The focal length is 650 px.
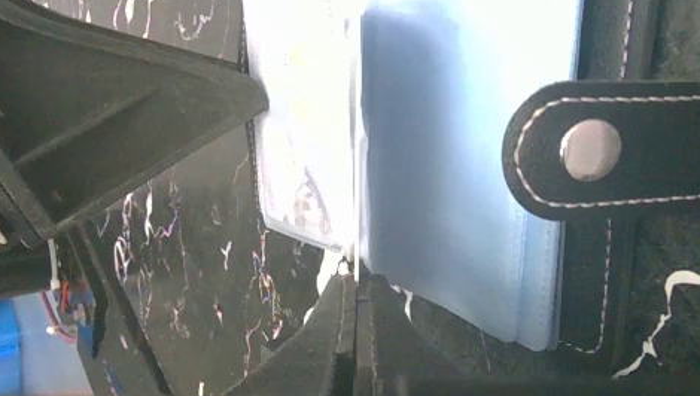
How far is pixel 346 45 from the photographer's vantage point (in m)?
0.180

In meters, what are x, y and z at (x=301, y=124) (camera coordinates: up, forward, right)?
(0.023, 0.204, -0.015)

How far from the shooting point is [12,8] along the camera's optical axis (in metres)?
0.183

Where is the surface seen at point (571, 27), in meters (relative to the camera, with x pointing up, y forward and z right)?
(0.034, 0.126, 0.044)

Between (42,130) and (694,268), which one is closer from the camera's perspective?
(694,268)

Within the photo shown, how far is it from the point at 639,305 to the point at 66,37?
0.168 meters

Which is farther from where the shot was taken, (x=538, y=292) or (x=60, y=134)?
(x=60, y=134)

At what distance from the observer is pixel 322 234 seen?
20.3cm

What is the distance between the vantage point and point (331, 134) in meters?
0.192

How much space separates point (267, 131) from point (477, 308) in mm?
101

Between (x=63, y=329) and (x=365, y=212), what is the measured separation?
53.1 centimetres

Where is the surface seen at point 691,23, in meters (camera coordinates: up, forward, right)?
(0.032, 0.114, 0.062)

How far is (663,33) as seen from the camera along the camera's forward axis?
0.119m

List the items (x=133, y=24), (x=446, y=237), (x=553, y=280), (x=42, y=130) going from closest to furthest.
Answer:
(x=553, y=280)
(x=446, y=237)
(x=42, y=130)
(x=133, y=24)

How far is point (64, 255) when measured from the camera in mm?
541

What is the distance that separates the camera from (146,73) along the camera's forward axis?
0.201 metres

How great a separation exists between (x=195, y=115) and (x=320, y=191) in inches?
1.89

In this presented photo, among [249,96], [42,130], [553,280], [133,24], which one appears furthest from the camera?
[133,24]

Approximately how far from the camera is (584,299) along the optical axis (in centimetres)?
13.8

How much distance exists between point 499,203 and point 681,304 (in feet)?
0.142

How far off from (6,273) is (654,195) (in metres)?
0.524

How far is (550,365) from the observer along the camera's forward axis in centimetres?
14.8
